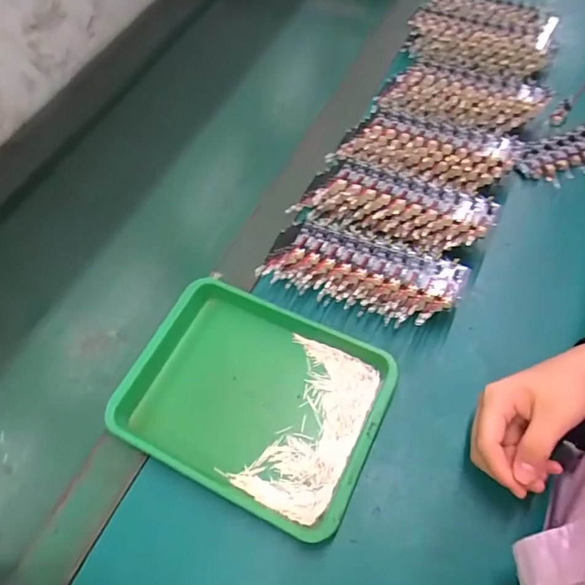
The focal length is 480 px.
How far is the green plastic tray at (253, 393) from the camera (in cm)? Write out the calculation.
Edge pixels: (144, 348), (366, 459)
Physical size ≈ 21.9 cm
Apparent size = √((366 - 144)² + (459 - 348)²) = 248 px
Depth = focal length × physical size / apparent size = 480 × 21.9 / 248 = 42.4 cm
